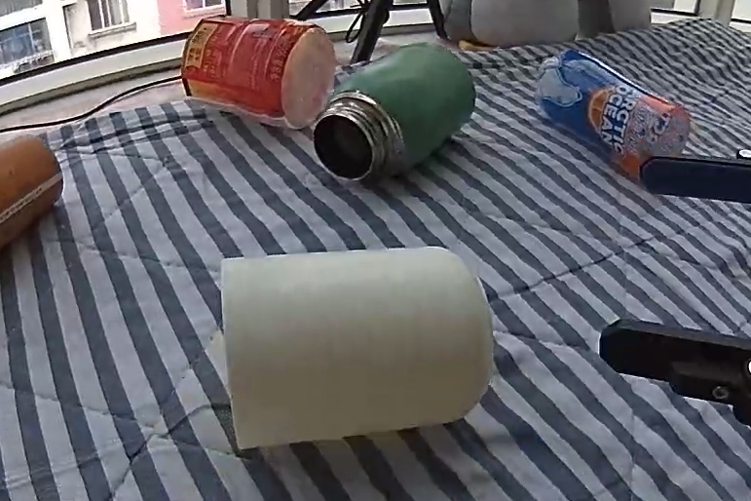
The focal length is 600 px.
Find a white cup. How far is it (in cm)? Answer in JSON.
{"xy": [356, 346], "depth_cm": 20.7}
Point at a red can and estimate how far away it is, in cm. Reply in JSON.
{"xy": [259, 71], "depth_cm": 39.9}
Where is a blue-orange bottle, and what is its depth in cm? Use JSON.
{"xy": [610, 115], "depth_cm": 39.9}
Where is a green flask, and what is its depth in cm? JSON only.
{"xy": [395, 115], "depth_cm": 35.5}
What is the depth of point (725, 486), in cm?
22.2
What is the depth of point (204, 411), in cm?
25.8
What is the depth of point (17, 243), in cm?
34.9
